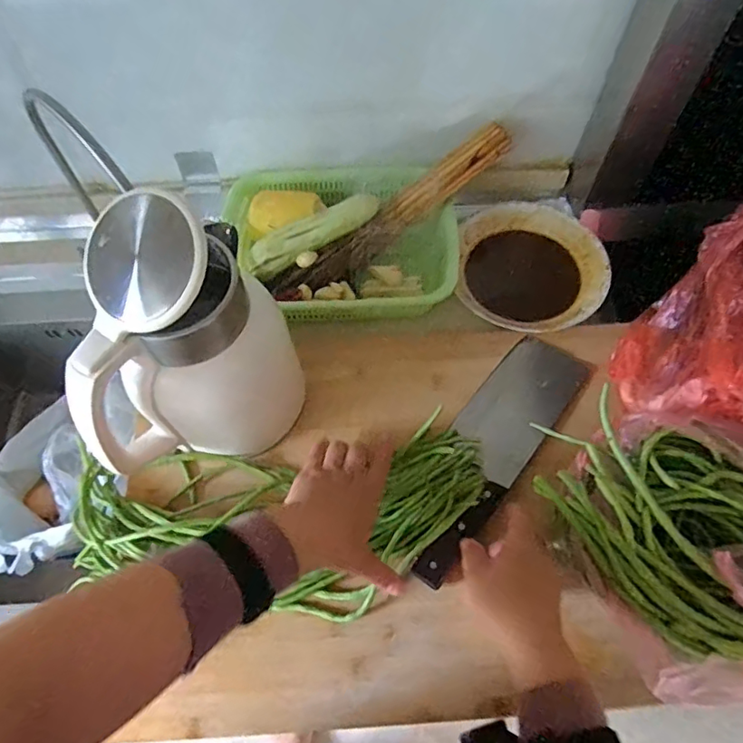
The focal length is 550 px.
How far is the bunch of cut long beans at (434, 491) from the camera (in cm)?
53.5
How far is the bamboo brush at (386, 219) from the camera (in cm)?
66.4
